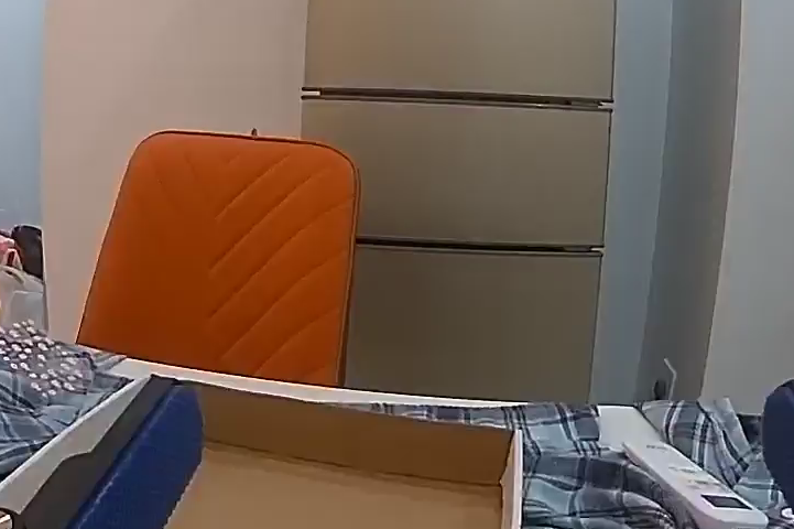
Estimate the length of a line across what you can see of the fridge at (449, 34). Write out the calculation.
True size ≈ 51.2 cm
Edges: (307, 27), (613, 44)
Size in pixels = √((613 - 307)² + (44 - 27)²) = 306 px
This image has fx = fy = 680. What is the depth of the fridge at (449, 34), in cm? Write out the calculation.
Depth = focal length · true size / size in pixels = 680 · 51.2 / 306 = 113.8 cm
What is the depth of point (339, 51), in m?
1.091
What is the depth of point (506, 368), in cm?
116.2
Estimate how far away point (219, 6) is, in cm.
157.1
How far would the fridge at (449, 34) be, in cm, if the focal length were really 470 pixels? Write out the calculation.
Depth = focal length · true size / size in pixels = 470 · 51.2 / 306 = 78.6 cm
